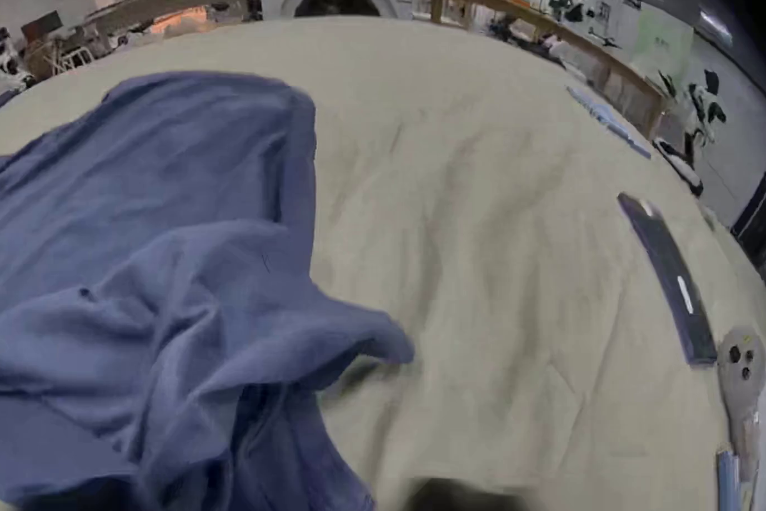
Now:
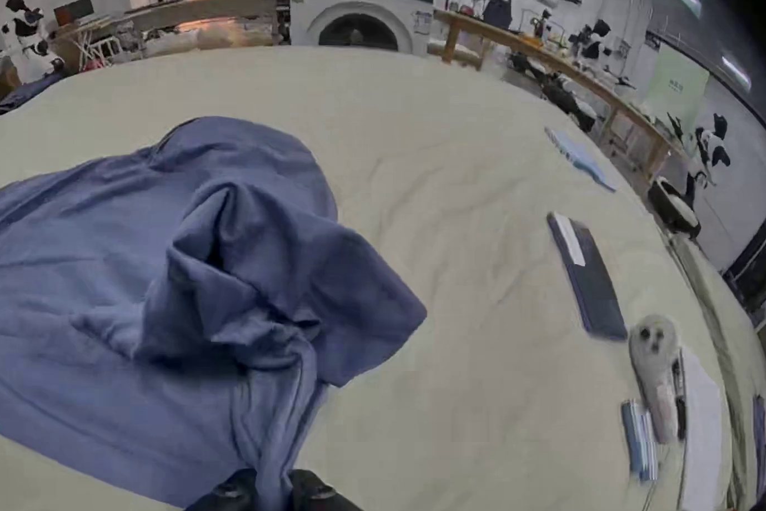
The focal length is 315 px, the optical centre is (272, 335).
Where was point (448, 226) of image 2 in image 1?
[522, 222]
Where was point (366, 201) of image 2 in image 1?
[396, 188]
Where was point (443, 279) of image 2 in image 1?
[540, 320]
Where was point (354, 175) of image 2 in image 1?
[368, 149]
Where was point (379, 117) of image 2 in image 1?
[382, 76]
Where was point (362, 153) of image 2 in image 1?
[372, 118]
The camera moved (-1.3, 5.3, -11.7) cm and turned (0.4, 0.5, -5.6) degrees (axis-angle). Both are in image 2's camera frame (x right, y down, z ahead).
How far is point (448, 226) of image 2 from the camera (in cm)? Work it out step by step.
Same point in image 1: (522, 222)
Lens distortion: too large to triangulate
Depth ≈ 26.4 cm
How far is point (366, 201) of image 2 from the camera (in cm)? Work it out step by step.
Same point in image 1: (396, 188)
Lens distortion: too large to triangulate
Depth ≈ 28.1 cm
